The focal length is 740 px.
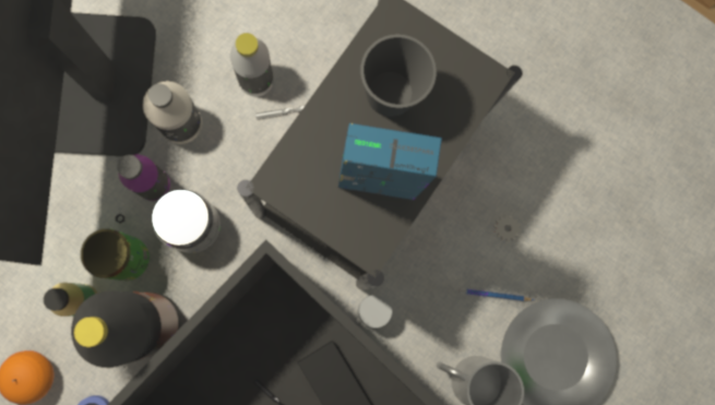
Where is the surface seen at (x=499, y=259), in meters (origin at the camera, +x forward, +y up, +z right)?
(1.119, -0.085, 0.213)

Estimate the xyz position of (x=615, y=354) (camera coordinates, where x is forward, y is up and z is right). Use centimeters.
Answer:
(109.4, -22.2, 37.6)

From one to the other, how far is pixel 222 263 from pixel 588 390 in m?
0.57

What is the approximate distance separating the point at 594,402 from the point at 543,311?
14.7 centimetres

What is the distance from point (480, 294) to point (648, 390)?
0.932ft

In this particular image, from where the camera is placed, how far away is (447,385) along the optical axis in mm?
1089

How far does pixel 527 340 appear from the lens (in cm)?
110.1

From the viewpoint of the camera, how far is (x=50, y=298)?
955mm

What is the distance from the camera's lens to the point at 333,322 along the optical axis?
1.09 meters

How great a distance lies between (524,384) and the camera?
1.08 metres

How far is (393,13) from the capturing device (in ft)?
2.98

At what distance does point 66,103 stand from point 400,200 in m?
0.56

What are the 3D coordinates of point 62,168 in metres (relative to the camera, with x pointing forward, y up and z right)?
(1.098, 0.051, -0.443)

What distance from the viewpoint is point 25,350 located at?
1.02 m

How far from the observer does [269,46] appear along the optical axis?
1142 millimetres

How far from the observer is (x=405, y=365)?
108.9cm
